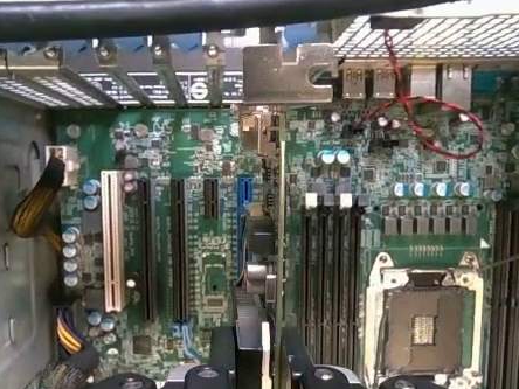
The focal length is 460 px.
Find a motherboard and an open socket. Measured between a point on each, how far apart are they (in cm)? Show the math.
Motherboard: pixel (210, 158), depth ~ 28.6 cm
Open socket: pixel (426, 333), depth ~ 29.5 cm
Difference in the image plane ~ 17.8 cm
Depth difference = 29.5 - 28.6 = 0.9 cm
Distance = sqrt(difference in the image plane**2 + depth difference**2) = sqrt(17.8**2 + 0.9**2) = 17.8 cm
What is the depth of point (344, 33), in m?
0.181
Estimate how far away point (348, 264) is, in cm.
29.0
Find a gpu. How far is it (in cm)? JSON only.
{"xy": [253, 313], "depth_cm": 15.2}
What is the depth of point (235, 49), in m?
0.174
